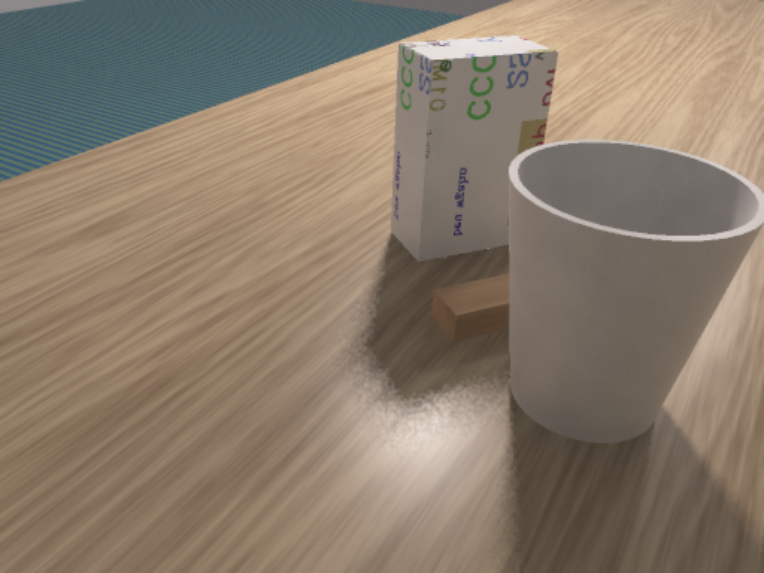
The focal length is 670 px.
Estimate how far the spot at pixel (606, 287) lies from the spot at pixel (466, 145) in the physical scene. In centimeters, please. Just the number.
14.5
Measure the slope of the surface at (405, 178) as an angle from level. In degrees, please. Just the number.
90
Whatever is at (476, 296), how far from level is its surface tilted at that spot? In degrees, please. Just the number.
0
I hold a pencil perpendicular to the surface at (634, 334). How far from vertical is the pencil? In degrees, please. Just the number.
82
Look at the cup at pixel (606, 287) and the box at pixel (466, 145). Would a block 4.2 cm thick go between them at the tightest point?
Yes
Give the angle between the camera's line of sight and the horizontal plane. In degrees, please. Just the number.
32
